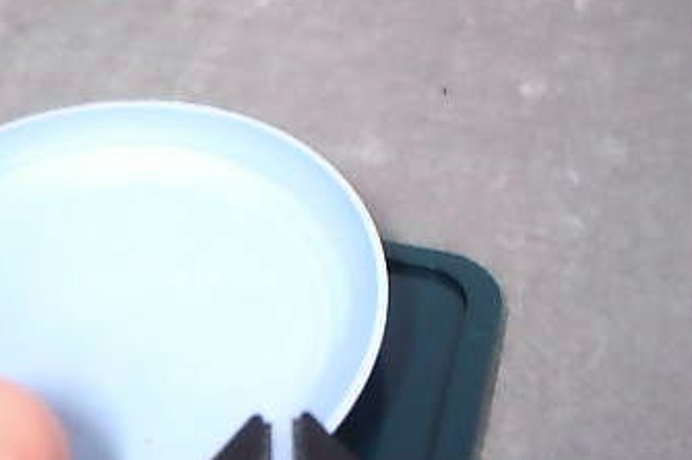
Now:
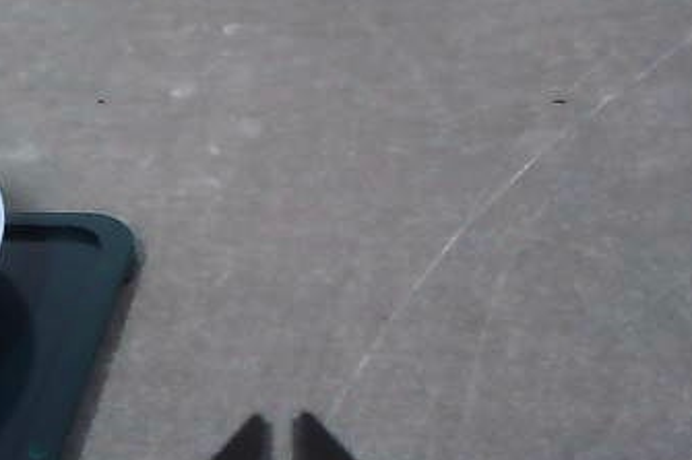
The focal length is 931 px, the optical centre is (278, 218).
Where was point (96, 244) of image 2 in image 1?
[461, 296]
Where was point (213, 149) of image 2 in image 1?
[574, 176]
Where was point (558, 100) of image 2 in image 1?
out of view
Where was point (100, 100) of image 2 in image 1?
[444, 88]
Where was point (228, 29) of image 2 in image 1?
[580, 4]
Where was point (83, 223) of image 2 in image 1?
[446, 267]
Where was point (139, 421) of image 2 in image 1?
out of view
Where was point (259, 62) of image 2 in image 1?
[619, 58]
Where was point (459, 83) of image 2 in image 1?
out of view
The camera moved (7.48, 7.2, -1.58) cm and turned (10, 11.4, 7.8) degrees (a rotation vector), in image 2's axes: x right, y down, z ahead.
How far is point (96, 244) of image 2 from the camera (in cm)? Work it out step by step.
In image 1: (461, 296)
Lens distortion: small
Without the rotation = (461, 296) rotated by (-10, -11.4, -7.8) degrees = (296, 447)
Disparity in y = 447 - 244 = 203 px
Pixels from centre = 447 - 218 = 229 px
Depth = (focal length * move down - pixels from centre * move ahead) / disparity = (931 * 7.2 - 229 * (-1.58)) / 203 = (6703.2 - (-361.82)) / 203 = 7065.02 / 203 = 34.8 cm
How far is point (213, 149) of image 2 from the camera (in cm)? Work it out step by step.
In image 1: (574, 176)
Lens distortion: small
Without the rotation = (574, 176) rotated by (-10, -11.4, -7.8) degrees = (384, 311)
Disparity in x = 384 - 213 = 171 px
Pixels from centre = 384 - 278 = 106 px
Depth = (focal length * move right - pixels from centre * move ahead) / disparity = (931 * 7.48 - 106 * (-1.58)) / 171 = (6963.88 - (-167.48)) / 171 = 7131.36 / 171 = 41.7 cm
